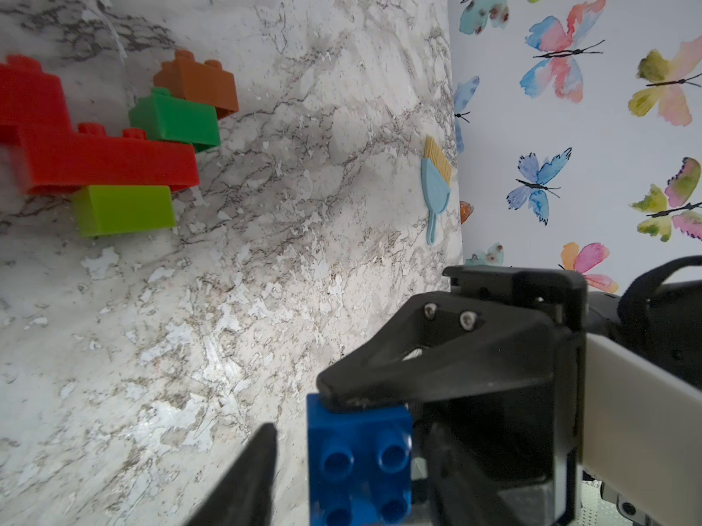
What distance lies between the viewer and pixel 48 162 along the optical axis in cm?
11.2

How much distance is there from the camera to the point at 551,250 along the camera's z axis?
0.653 m

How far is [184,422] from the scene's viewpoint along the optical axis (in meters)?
0.183

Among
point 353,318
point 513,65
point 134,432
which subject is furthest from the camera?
point 513,65

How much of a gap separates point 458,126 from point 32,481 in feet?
2.525

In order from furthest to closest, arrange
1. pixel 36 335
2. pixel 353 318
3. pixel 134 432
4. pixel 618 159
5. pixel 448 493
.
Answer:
pixel 618 159, pixel 353 318, pixel 134 432, pixel 36 335, pixel 448 493

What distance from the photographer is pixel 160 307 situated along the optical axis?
171 mm

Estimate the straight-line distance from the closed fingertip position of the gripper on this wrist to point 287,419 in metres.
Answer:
0.184

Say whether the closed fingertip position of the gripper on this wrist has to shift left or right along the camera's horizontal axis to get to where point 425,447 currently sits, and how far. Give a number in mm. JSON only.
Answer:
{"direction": "right", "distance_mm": 21}

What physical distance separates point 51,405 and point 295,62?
0.882 ft

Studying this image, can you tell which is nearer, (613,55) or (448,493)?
(448,493)

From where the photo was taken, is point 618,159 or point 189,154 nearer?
point 189,154

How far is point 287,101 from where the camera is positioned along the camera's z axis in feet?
0.811

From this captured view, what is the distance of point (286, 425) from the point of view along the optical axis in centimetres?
25.3

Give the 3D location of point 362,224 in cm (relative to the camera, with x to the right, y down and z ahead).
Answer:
(1.3, -4.1, 34.3)

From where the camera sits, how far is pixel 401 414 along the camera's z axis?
0.081 meters

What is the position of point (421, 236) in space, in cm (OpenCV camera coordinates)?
(11.6, -3.9, 48.6)

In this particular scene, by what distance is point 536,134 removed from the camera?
1.985ft

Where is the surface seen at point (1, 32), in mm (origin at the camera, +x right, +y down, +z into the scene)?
(-144, -89, 123)

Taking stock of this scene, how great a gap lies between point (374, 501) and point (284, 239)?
0.197 m

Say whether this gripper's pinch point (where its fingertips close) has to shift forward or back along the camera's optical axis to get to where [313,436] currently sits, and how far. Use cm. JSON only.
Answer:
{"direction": "back", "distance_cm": 1.8}

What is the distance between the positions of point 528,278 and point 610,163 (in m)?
0.635

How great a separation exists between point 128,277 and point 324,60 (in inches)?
9.68

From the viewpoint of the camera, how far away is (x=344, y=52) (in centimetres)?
31.0

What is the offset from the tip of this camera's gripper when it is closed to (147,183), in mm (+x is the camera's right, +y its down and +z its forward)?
(-95, -87, 44)

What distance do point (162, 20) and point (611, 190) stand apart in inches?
28.50

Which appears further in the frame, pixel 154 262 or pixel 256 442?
pixel 154 262
